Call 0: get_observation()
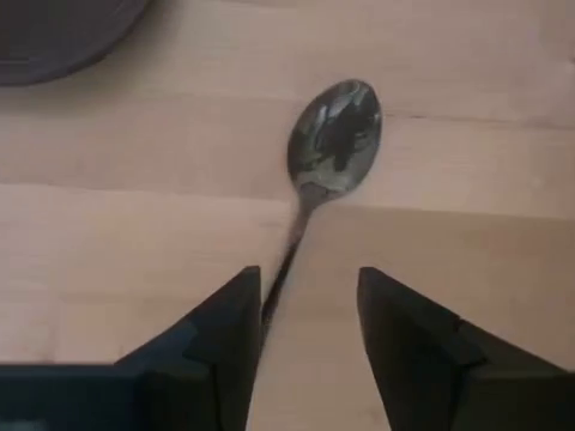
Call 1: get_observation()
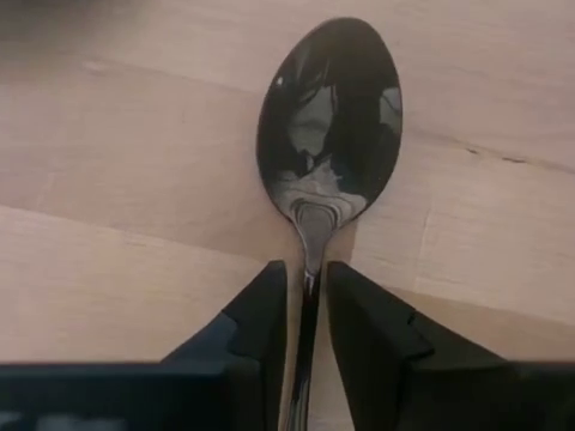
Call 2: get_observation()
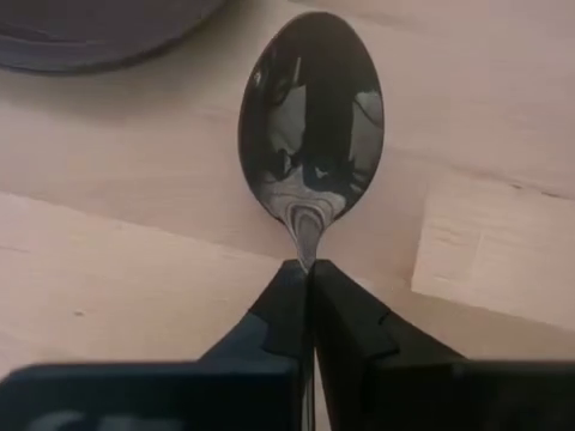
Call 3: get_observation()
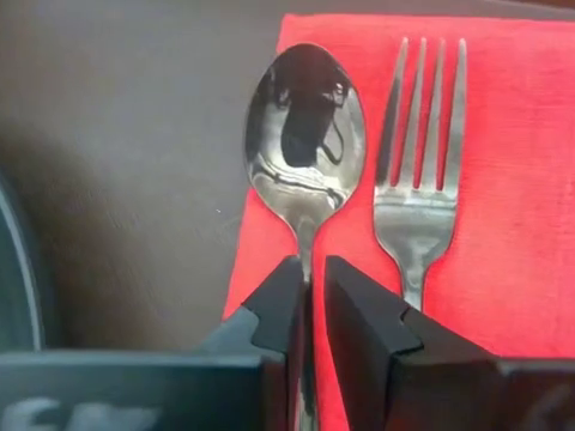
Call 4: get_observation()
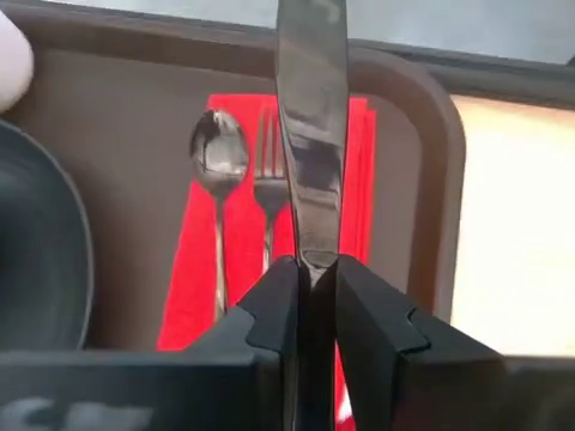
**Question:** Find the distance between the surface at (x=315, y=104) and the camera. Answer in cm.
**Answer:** 10.1

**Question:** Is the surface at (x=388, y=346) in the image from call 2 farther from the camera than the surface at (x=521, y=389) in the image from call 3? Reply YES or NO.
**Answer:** YES

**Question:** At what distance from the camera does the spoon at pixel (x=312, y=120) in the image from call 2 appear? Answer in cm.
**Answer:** 10.7

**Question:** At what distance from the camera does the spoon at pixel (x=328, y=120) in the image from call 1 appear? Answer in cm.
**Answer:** 9.4

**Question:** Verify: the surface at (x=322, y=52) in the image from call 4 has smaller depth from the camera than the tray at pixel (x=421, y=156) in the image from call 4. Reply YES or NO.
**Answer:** YES

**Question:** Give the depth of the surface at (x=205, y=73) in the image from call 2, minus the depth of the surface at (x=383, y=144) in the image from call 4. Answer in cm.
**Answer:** -12.3

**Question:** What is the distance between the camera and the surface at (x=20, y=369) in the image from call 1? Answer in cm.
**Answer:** 3.5

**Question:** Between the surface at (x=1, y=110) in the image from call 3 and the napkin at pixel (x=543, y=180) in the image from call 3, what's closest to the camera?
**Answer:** napkin at pixel (x=543, y=180) in the image from call 3

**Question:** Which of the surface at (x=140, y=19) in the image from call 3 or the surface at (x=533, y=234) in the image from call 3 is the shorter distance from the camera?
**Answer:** surface at (x=533, y=234) in the image from call 3

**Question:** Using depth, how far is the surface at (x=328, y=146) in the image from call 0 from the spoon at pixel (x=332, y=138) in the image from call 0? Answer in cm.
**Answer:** 0.4

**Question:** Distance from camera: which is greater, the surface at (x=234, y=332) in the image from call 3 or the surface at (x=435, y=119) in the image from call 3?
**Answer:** surface at (x=435, y=119) in the image from call 3

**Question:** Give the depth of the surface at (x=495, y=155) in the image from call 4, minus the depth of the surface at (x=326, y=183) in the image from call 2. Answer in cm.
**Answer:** 15.3

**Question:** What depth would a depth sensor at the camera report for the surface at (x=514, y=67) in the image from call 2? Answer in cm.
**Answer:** 13.5

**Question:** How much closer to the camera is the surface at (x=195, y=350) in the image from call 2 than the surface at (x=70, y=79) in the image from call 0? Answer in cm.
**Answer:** 5.1

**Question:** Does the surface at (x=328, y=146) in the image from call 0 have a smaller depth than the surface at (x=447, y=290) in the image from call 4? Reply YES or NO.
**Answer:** YES

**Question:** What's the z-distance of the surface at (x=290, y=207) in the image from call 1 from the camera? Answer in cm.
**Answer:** 9.4

